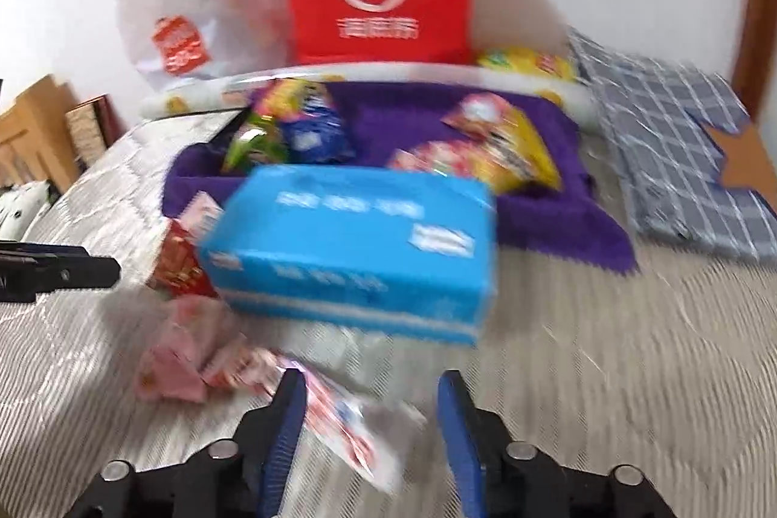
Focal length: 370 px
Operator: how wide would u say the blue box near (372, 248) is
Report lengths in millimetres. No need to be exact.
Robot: 92 mm, roughly.
